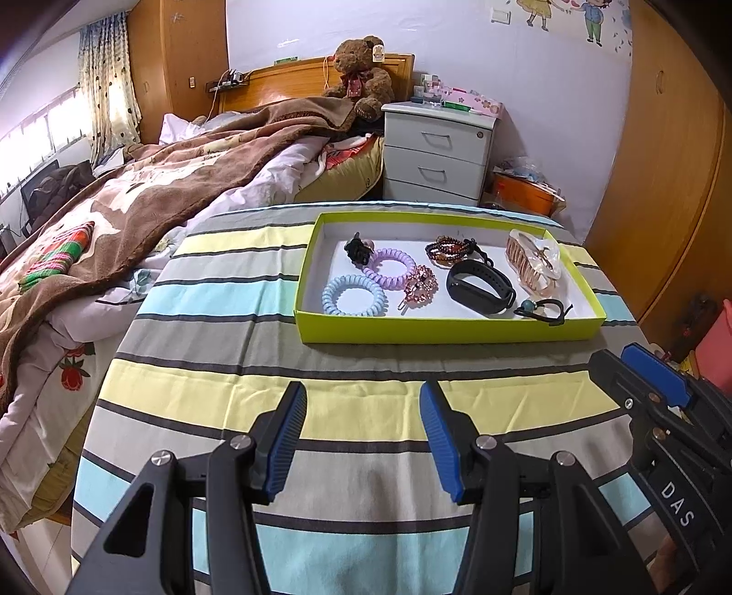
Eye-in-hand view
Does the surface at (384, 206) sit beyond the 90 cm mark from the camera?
No
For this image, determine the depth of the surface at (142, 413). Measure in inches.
Approximately 6.4 in
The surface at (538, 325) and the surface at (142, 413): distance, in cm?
Approximately 32.0 cm
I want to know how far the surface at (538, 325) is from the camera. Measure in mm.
Approximately 191 mm
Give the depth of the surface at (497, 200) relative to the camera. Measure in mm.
Approximately 977 mm
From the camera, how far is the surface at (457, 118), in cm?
Approximately 73.0 cm
